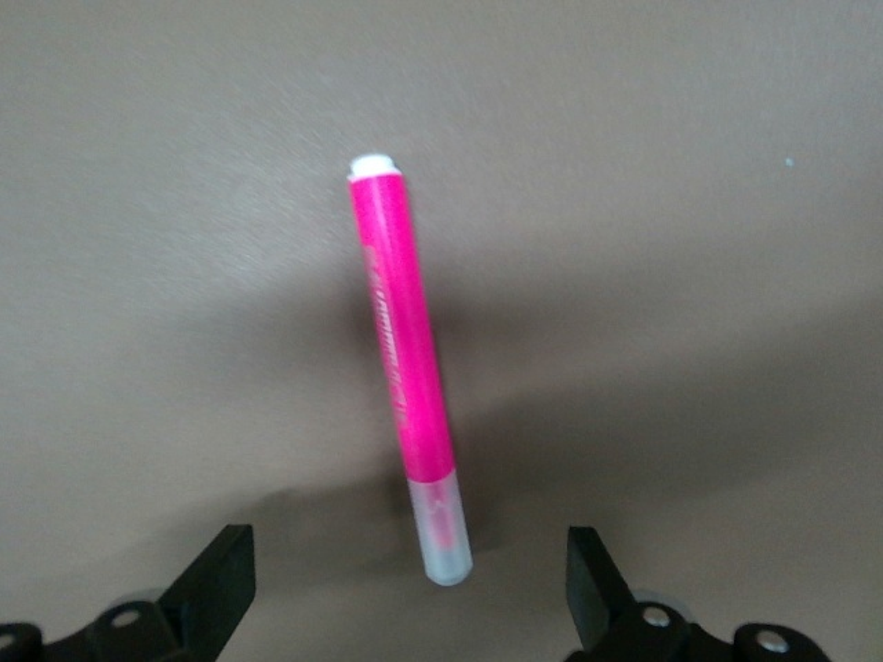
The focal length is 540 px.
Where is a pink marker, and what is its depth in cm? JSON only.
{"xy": [406, 373], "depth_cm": 15.0}
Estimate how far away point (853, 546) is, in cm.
19.0
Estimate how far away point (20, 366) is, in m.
0.150
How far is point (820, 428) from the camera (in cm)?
18.0
